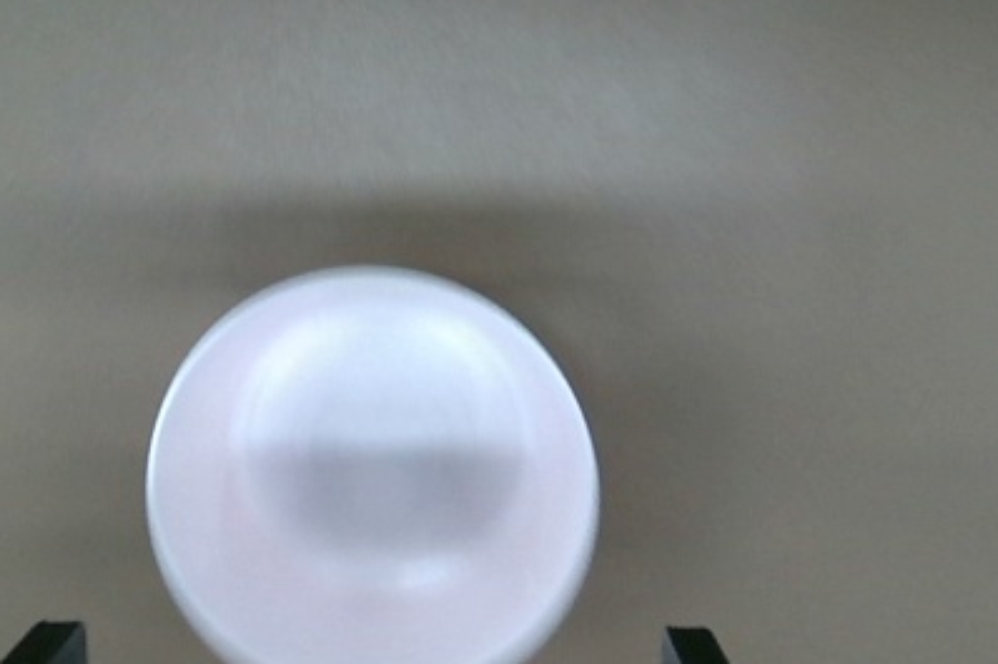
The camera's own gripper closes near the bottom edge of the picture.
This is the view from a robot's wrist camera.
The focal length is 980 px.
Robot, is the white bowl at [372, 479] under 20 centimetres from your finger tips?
yes
